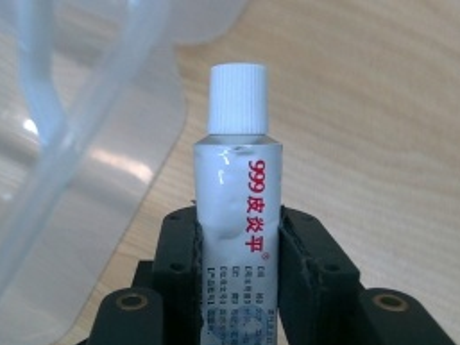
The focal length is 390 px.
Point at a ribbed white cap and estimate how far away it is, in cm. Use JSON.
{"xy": [238, 79], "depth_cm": 9.4}
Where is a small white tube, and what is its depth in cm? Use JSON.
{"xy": [237, 163], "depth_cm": 8.9}
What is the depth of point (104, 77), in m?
0.24
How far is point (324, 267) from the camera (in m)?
0.08
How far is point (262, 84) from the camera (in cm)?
9.6
